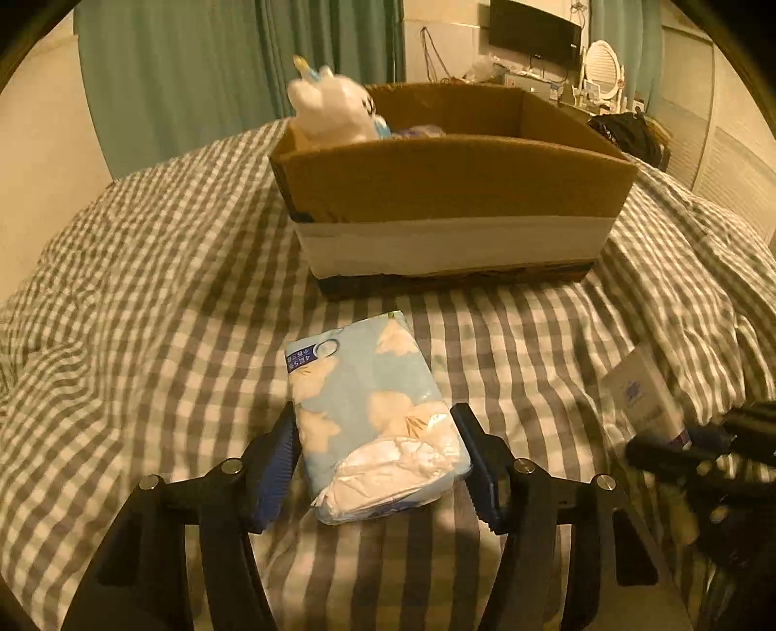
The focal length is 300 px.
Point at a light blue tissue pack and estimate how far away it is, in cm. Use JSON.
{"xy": [383, 448], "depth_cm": 8.5}
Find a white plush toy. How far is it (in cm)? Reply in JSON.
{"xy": [335, 110], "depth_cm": 10.5}
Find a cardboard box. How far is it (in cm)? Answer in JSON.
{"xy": [521, 193], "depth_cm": 13.0}
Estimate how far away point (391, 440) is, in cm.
8.6
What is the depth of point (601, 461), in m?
0.109
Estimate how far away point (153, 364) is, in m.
0.141
